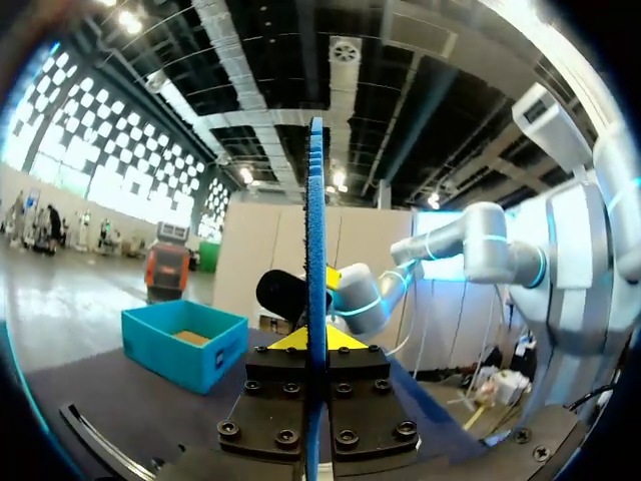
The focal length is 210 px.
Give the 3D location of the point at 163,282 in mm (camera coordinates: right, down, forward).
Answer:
(-2627, 620, 2855)

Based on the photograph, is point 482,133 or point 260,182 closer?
point 482,133

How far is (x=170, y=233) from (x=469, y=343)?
4757 millimetres

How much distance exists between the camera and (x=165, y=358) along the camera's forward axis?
1.188ft

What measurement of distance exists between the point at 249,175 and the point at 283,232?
5416mm

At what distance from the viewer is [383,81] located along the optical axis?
3338mm

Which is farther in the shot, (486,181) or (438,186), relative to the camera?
(438,186)

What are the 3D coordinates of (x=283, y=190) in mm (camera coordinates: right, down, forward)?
(-1212, -1904, 7157)

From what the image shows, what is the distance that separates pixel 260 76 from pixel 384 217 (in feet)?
13.682

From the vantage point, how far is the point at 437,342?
79.47 inches

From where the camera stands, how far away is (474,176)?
4832 millimetres

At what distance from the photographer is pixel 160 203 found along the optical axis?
5.388 m

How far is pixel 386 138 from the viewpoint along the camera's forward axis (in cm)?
494.9

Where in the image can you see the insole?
(317, 230)

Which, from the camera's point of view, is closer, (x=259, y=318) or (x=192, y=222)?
(x=259, y=318)

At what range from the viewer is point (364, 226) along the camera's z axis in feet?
7.682

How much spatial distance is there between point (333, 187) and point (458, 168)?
4289 millimetres

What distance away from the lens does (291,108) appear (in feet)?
13.709
